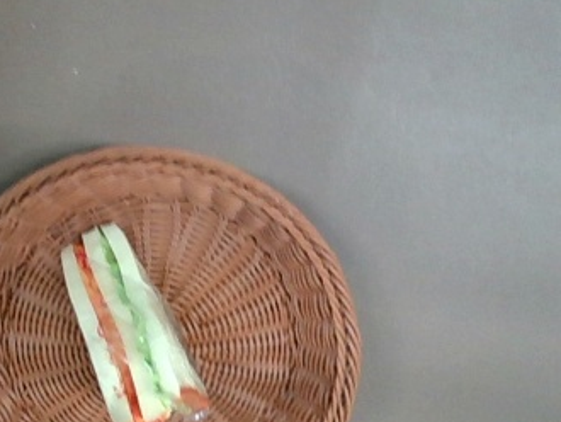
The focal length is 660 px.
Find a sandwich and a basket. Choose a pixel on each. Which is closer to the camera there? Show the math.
Sandwich: at (133, 334), depth ≈ 40.6 cm
Basket: at (274, 315), depth ≈ 48.2 cm
Comparison: 40.6 < 48.2
Closer to the camera: sandwich
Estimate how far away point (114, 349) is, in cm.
40.2
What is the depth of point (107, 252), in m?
0.451
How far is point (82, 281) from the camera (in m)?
0.440
